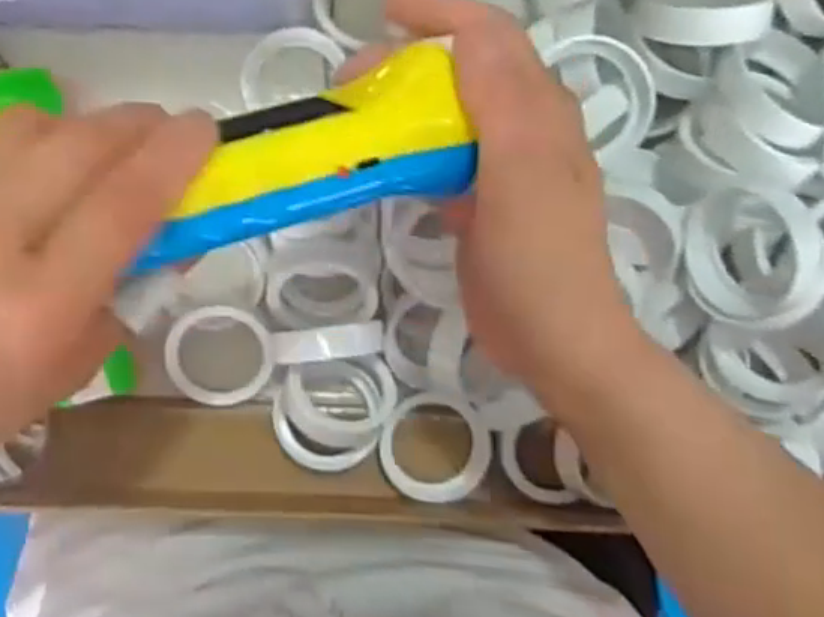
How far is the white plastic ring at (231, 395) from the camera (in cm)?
43.7
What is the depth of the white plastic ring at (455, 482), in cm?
45.0
